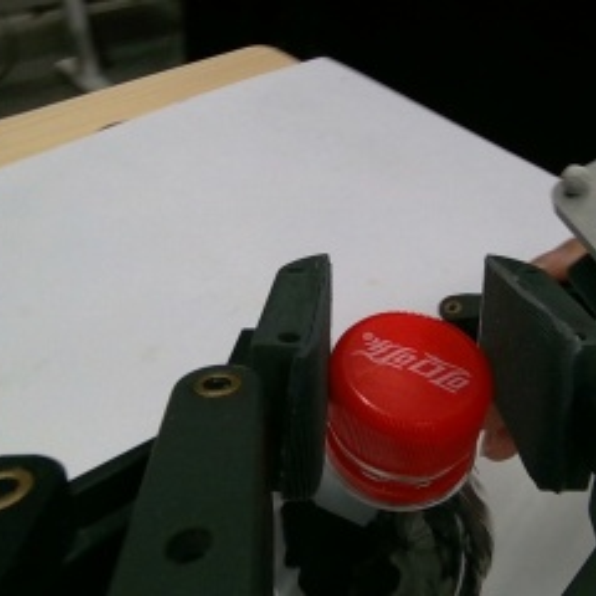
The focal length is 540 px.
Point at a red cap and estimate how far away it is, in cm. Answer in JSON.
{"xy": [408, 366], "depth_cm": 9.8}
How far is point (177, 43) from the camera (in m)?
1.871
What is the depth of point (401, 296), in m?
0.380
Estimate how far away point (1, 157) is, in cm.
43.8
